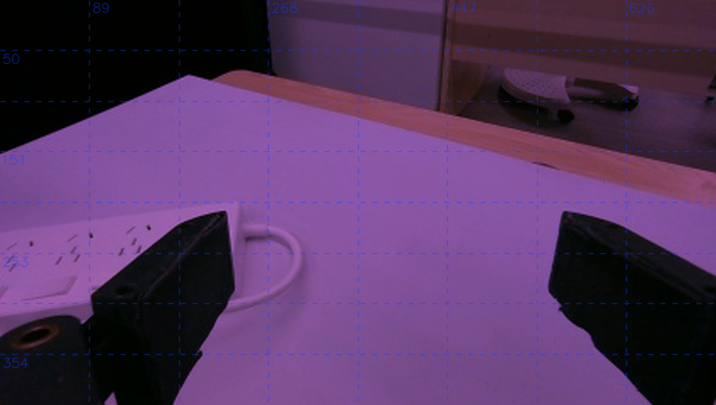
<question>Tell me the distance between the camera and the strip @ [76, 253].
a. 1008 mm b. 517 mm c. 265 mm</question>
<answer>c. 265 mm</answer>
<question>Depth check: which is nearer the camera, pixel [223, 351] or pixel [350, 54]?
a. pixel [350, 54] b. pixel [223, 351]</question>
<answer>b. pixel [223, 351]</answer>
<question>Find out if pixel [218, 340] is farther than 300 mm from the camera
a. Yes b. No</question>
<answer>b. No</answer>
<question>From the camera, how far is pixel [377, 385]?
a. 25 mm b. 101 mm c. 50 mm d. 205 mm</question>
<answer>d. 205 mm</answer>
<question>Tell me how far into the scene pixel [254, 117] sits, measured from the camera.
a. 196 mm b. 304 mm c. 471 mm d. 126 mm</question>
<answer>c. 471 mm</answer>
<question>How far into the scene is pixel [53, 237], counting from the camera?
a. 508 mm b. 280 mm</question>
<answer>b. 280 mm</answer>
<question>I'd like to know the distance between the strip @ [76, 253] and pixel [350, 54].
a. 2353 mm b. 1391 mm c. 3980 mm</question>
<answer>b. 1391 mm</answer>
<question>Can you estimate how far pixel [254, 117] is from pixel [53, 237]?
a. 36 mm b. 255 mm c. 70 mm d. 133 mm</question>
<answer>b. 255 mm</answer>
